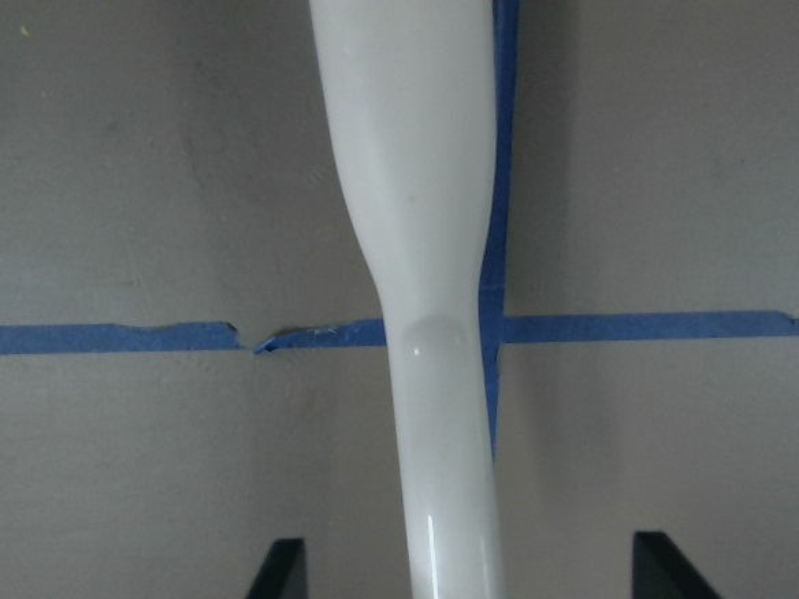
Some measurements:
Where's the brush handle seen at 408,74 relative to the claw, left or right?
left
